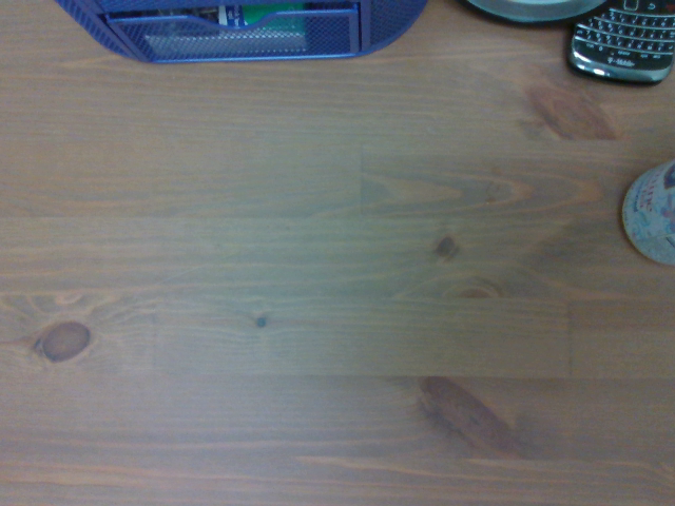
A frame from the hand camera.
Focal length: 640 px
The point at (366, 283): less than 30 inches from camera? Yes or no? Yes.
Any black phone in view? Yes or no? Yes.
